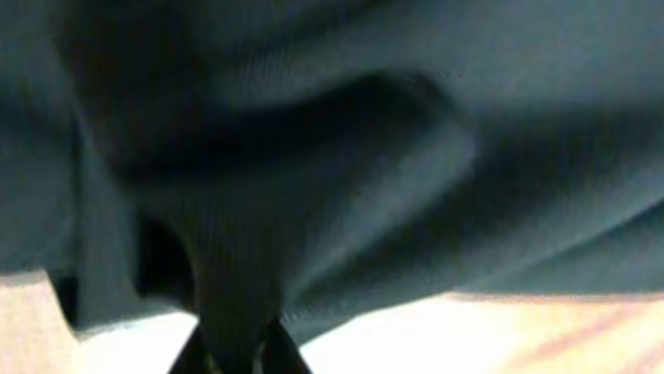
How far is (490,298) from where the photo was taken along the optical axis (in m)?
0.225

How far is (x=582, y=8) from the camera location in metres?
0.180

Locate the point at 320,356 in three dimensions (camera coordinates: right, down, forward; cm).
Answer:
(-0.5, 5.7, 21.4)

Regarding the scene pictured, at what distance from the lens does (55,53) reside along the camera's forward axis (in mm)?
138

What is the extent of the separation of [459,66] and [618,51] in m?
0.052

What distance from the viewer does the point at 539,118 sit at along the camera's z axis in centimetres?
19.2

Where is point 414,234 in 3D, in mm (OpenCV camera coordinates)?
(23, 14, 186)

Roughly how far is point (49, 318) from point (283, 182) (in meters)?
0.083

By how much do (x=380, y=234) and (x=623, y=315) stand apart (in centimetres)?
12.3

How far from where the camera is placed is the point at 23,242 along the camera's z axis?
15.6 cm

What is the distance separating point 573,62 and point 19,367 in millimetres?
190

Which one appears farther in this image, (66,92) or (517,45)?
(517,45)

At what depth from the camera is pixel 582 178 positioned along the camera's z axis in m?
0.197

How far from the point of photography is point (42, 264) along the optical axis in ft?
0.533

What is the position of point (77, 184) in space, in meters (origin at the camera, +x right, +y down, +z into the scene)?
(-0.067, -0.001, 0.153)

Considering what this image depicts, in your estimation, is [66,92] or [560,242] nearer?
[66,92]

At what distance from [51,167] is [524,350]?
0.183 metres

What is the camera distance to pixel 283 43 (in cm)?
15.1

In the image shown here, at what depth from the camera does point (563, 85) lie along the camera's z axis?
0.623 feet

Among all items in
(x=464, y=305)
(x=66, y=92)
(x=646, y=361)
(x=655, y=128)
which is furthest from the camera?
(x=646, y=361)

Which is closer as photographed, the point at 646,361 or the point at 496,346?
the point at 496,346

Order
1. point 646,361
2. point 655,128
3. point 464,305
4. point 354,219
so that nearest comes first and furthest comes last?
point 354,219 < point 655,128 < point 464,305 < point 646,361

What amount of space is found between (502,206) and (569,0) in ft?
0.203
